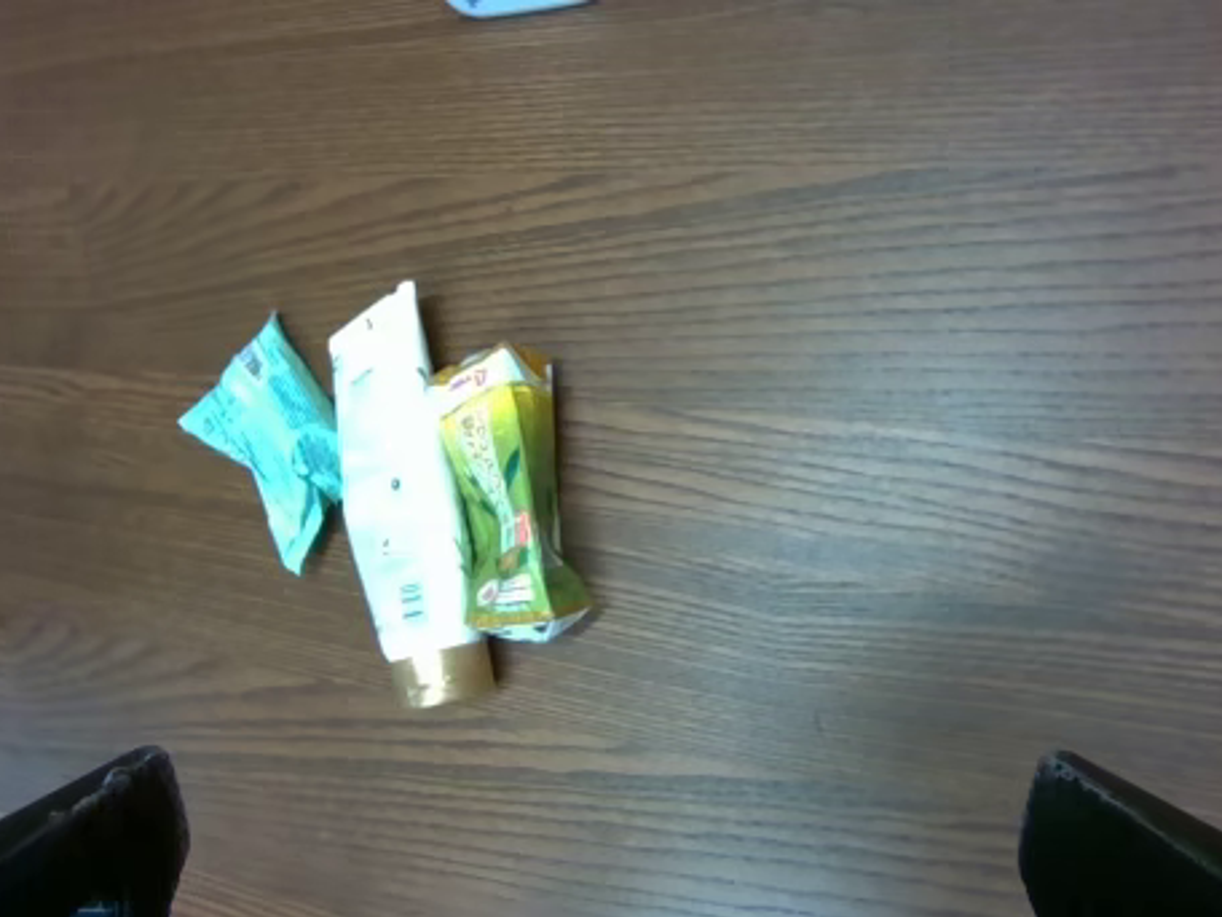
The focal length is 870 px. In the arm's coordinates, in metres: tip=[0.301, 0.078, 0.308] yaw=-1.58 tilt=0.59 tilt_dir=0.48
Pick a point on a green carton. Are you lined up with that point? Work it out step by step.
Green carton: at (499, 497)
Going straight down, the gripper lands at: (811, 610)
Gap right in the picture: about -0.136 m
Gap up in the picture: about 0.052 m
Picture right, in the arm's axes = (cos(yaw), sin(yaw)) = (cos(-1.58), sin(-1.58)) = (-0.009, -1.000)
Picture up, in the arm's axes = (-sin(yaw), cos(yaw)) = (1.000, -0.009)
Move = gap right * picture right + gap up * picture up = -0.136 * (-0.009, -1.000) + 0.052 * (1.000, -0.009) = (0.053, 0.136) m
New position = tip + move = (0.301, 0.078) + (0.053, 0.136) = (0.354, 0.214) m
Length of the move = sqrt(0.053^2 + 0.136^2) = 0.146 m
Lined up (within 0.02 m)? 0.146 >= 0.02, so no
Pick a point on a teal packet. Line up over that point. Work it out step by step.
Teal packet: at (277, 430)
Going straight down, the gripper lands at: (811, 610)
Gap right in the picture: about -0.278 m
Gap up in the picture: about 0.090 m
Picture right, in the arm's axes = (cos(yaw), sin(yaw)) = (cos(-1.58), sin(-1.58)) = (-0.009, -1.000)
Picture up, in the arm's axes = (-sin(yaw), cos(yaw)) = (1.000, -0.009)
Move = gap right * picture right + gap up * picture up = -0.278 * (-0.009, -1.000) + 0.090 * (1.000, -0.009) = (0.093, 0.277) m
New position = tip + move = (0.301, 0.078) + (0.093, 0.277) = (0.394, 0.355) m
Length of the move = sqrt(0.093^2 + 0.277^2) = 0.292 m
Lined up before moving (within 0.02 m)? 0.292 >= 0.02, so no
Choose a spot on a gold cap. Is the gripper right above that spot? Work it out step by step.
Gold cap: at (446, 674)
Going straight down, the gripper lands at: (811, 610)
Gap right in the picture: about -0.165 m
Gap up in the picture: about -0.032 m
Picture right, in the arm's axes = (cos(yaw), sin(yaw)) = (cos(-1.58), sin(-1.58)) = (-0.009, -1.000)
Picture up, in the arm's axes = (-sin(yaw), cos(yaw)) = (1.000, -0.009)
Move = gap right * picture right + gap up * picture up = -0.165 * (-0.009, -1.000) + (-0.032) * (1.000, -0.009) = (-0.031, 0.165) m
New position = tip + move = (0.301, 0.078) + (-0.031, 0.165) = (0.270, 0.243) m
Length of the move = sqrt((-0.031)^2 + 0.165^2) = 0.168 m
Lined up (within 0.02 m)? 0.168 >= 0.02, so no
